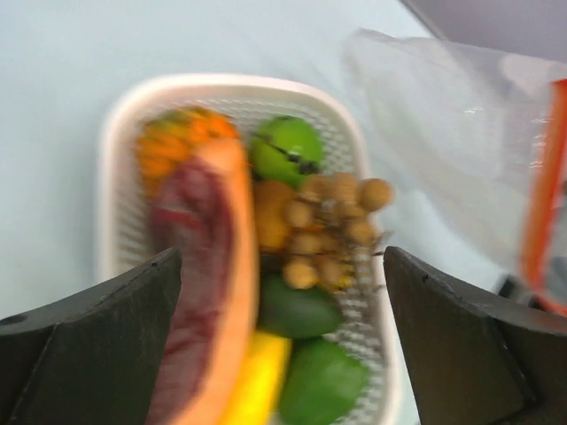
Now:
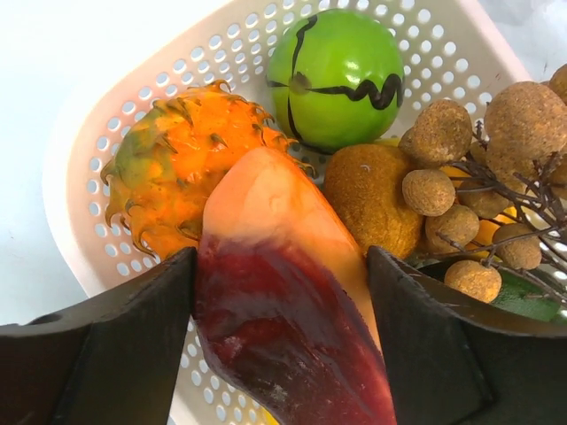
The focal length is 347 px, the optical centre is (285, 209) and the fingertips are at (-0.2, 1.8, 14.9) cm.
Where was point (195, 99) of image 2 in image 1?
[213, 114]
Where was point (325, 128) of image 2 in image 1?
[268, 167]
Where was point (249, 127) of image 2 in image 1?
[231, 140]
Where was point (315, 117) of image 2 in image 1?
[266, 159]
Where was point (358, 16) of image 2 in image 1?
[312, 127]
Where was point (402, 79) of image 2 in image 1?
[319, 166]
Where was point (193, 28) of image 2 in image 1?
[230, 87]
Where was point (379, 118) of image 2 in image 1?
[298, 178]
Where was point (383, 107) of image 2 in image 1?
[301, 173]
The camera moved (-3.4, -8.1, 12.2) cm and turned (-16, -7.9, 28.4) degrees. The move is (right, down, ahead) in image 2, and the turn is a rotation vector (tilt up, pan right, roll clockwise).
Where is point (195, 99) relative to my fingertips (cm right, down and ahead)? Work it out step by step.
In image 1: (213, 114)
Lens distortion: small
Corrected for the turn = (213, 114) rotated by (16, 7.9, -28.4) degrees = (191, 47)
Shift in y = 47 − 99 = -52 px
Pixels from centre = 47 − 209 = -162 px
Depth = (focal length × move down − pixels from centre × move ahead) / shift = (347 × (-8.1) − (-162) × 12.2) / (-52) = (-2810.7 − (-1976.4)) / (-52) = -834.3 / (-52) = 16.0 cm
Right of the camera = (x − centre x) × depth / focal length = (195 − 285) × 16.0 / 347 = -4.1 cm
Down from the camera = (y − centre y) × depth / focal length = (99 − 209) × 16.0 / 347 = -5.1 cm
From the fingertips = (right, down, depth) − fingertips = (-4.1, -5.1, 16.0) − (-0.2, 1.8, 14.9) = (-3.9, -6.9, 1.1) cm
Is that point where the fingertips would close? no
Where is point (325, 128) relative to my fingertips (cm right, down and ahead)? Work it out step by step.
In image 1: (268, 167)
Lens distortion: small
Corrected for the turn = (268, 167) rotated by (16, 7.9, -28.4) degrees = (271, 69)
Shift in y = 69 − 128 = -59 px
Pixels from centre = 69 − 209 = -140 px
Depth = (focal length × move down − pixels from centre × move ahead) / shift = (347 × (-8.1) − (-140) × 12.2) / (-59) = (-2810.7 − (-1708)) / (-59) = -1102.7 / (-59) = 18.7 cm
Right of the camera = (x − centre x) × depth / focal length = (325 − 285) × 18.7 / 347 = 2.2 cm
Down from the camera = (y − centre y) × depth / focal length = (128 − 209) × 18.7 / 347 = -4.4 cm
From the fingertips = (right, down, depth) − fingertips = (2.2, -4.4, 18.7) − (-0.2, 1.8, 14.9) = (2.4, -6.2, 3.8) cm
Is that point where the fingertips would close? no
